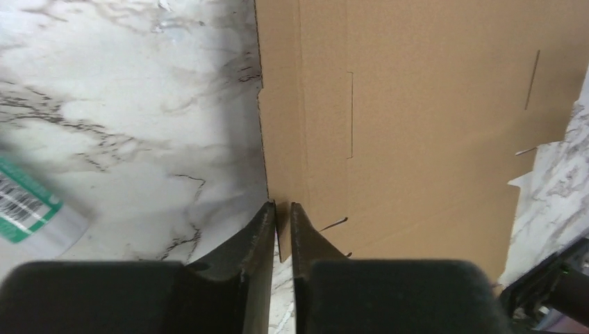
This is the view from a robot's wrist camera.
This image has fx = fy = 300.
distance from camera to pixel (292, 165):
153 millimetres
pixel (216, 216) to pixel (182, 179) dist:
27 millimetres
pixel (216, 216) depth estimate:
154 millimetres
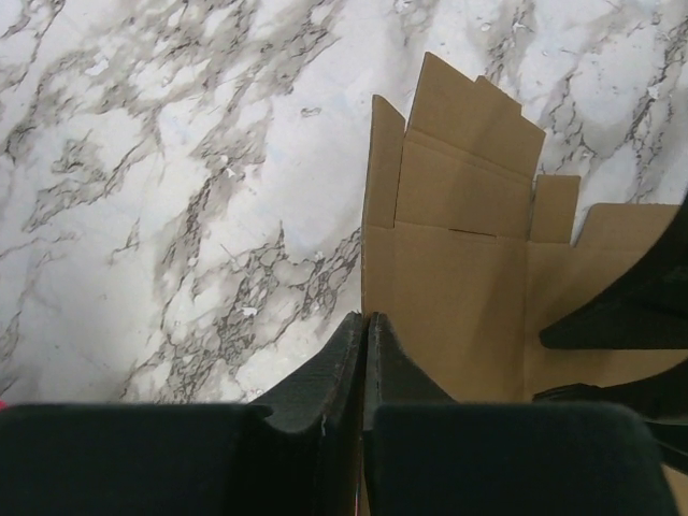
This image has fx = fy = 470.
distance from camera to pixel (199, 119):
299 millimetres
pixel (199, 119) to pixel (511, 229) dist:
200 millimetres
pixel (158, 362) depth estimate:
302 millimetres
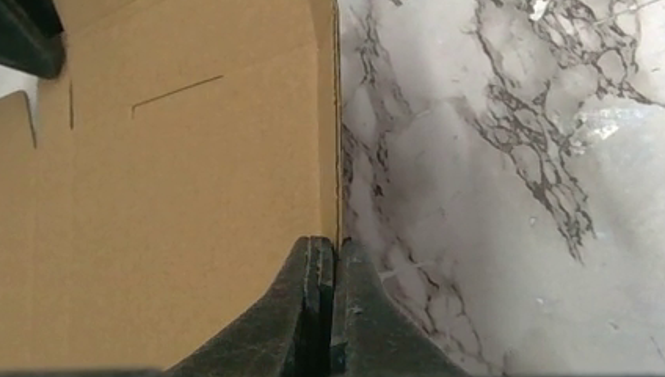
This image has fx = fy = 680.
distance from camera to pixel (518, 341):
228 millimetres
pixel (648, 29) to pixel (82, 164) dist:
212 millimetres
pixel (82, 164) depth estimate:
263 millimetres
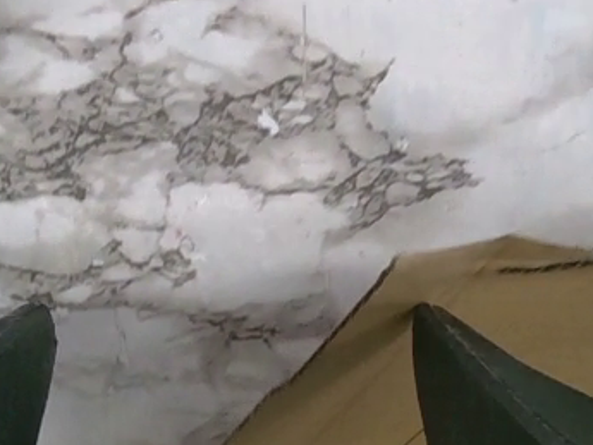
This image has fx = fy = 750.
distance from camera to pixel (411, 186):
278 millimetres
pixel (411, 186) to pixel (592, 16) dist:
129 millimetres
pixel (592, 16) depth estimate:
332 millimetres
